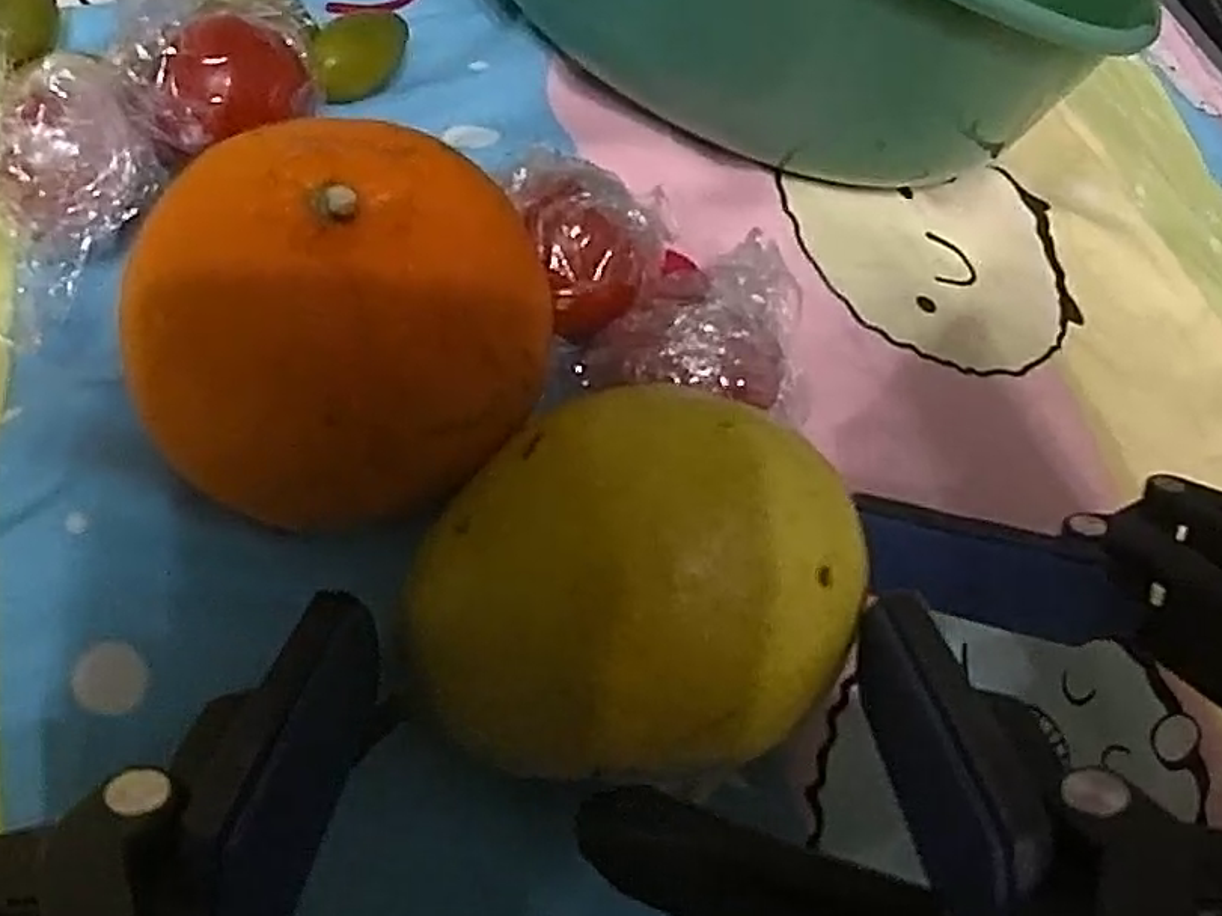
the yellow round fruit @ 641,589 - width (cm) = 5.9
